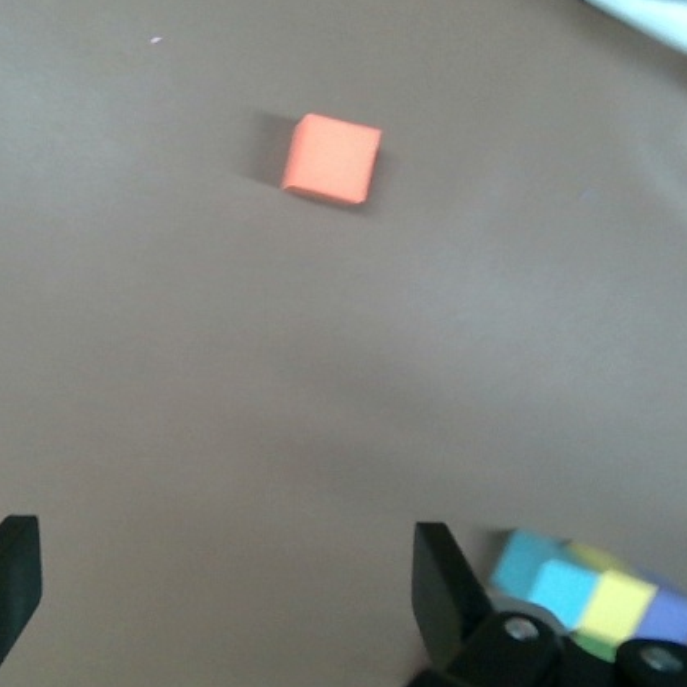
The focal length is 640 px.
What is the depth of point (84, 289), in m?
0.567
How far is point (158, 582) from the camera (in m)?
0.611
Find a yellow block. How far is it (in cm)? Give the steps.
Position in the image: (620, 599)
Endpoints: (602, 640), (632, 576)
Size in the image = sqrt((632 - 602)^2 + (640 - 576)^2) = 71 px
True size: about 6.7 cm
Depth = focal length * true size / size in the image = 640 * 6.7 / 71 = 60.4 cm
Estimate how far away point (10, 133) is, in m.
0.543
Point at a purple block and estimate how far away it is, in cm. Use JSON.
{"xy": [673, 618], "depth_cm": 60.6}
